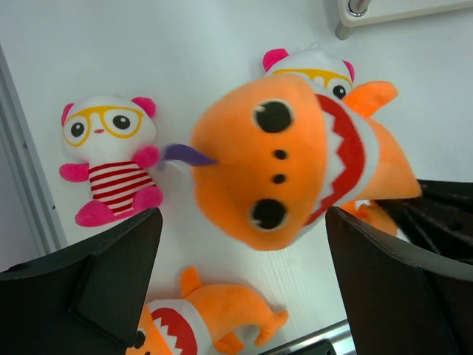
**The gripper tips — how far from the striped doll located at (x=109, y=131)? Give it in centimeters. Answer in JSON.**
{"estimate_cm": 30.6}

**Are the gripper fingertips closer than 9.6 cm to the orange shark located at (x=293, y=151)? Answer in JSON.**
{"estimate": true}

